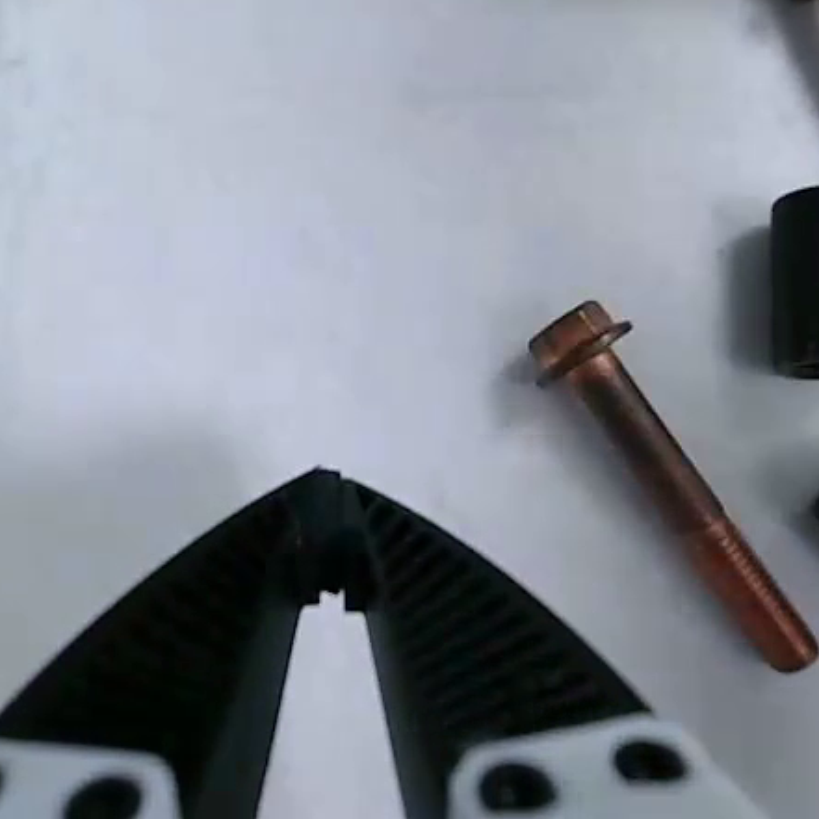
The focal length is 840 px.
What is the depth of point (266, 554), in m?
0.111
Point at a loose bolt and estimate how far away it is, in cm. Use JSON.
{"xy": [667, 489], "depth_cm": 15.1}
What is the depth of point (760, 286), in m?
0.170
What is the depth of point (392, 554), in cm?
11.2
